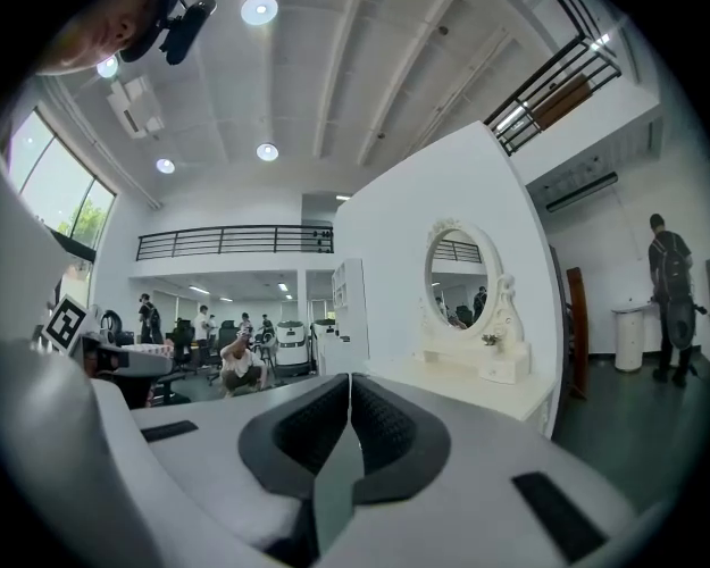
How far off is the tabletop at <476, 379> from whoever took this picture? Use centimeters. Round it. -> 57 cm.
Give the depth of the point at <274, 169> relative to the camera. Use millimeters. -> 4176 mm.
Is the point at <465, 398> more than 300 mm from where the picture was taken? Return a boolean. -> True
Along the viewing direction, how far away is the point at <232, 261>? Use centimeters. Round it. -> 347 cm.
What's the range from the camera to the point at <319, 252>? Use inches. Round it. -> 158 in.
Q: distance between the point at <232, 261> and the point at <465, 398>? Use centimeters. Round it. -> 453 cm.
